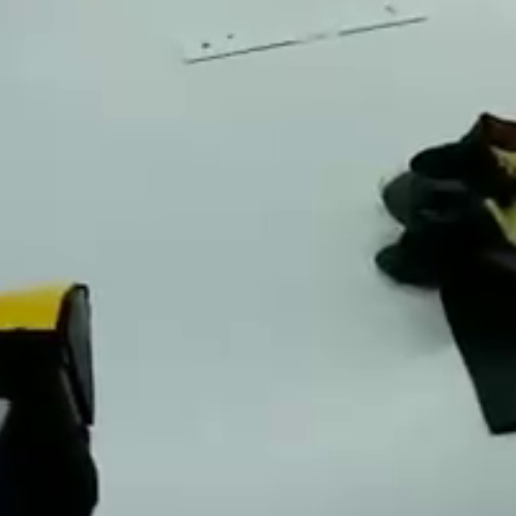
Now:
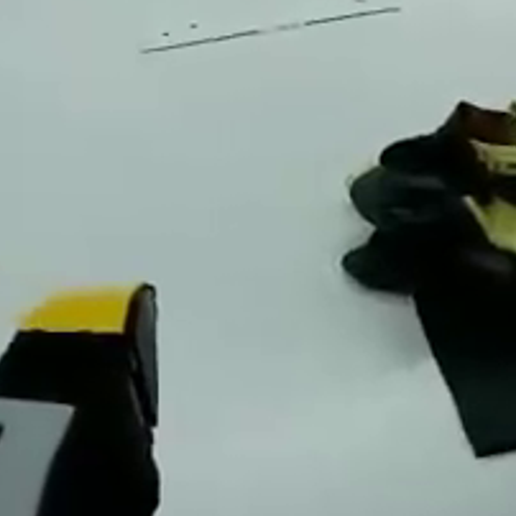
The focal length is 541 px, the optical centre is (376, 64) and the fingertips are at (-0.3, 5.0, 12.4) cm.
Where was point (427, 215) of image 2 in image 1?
[452, 216]
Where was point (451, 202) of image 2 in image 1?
[474, 204]
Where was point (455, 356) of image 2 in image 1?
[476, 344]
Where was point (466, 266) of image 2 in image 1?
[486, 264]
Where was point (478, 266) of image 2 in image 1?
[497, 264]
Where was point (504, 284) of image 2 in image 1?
out of view
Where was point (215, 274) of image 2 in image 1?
[240, 275]
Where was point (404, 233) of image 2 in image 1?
[431, 233]
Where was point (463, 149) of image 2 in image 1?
[485, 156]
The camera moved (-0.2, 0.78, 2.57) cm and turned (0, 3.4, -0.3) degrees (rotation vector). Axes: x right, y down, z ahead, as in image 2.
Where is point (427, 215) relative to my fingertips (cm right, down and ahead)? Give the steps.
Same point in image 1: (452, 216)
Lens distortion: small
With the camera's turn undone = (452, 216) rotated by (0, -3.4, 0.3) degrees = (419, 215)
Shift in x = 419 − 427 = -8 px, too small to triangulate
Depth ≈ 25.3 cm
Right of the camera ≈ 2.5 cm
Down from the camera ≈ 7.3 cm
From the fingertips = (right, down, depth) − fingertips = (2.5, 7.3, 25.3) − (-0.3, 5.0, 12.4) = (2.8, 2.3, 12.9) cm
Between the fingers? no
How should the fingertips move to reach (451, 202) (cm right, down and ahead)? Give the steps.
Same point in image 1: (474, 204)
Lens distortion: too large to triangulate
Depth ≈ 25.5 cm
Right of the camera ≈ 3.6 cm
Down from the camera ≈ 6.7 cm
From the fingertips = (right, down, depth) − fingertips = (3.6, 6.7, 25.5) − (-0.3, 5.0, 12.4) = (3.9, 1.7, 13.1) cm
Between the fingers? no
